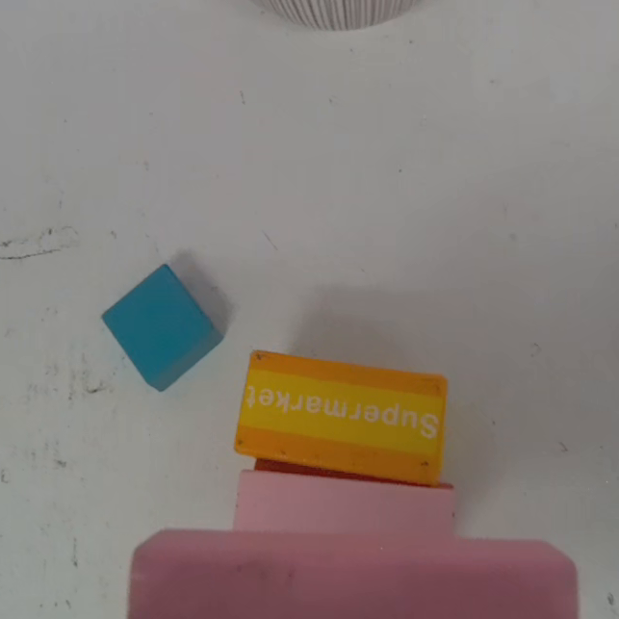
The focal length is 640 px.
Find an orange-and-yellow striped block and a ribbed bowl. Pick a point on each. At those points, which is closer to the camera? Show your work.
Orange-and-yellow striped block: pixel (341, 416), depth ≈ 18.0 cm
Ribbed bowl: pixel (349, 3), depth ≈ 20.9 cm
Compare the depths: 18.0 < 20.9
Closer to the camera: orange-and-yellow striped block
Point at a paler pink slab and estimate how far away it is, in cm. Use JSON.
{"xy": [347, 506], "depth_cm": 16.7}
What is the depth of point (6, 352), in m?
0.239
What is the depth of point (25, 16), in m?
0.278
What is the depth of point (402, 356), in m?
0.226
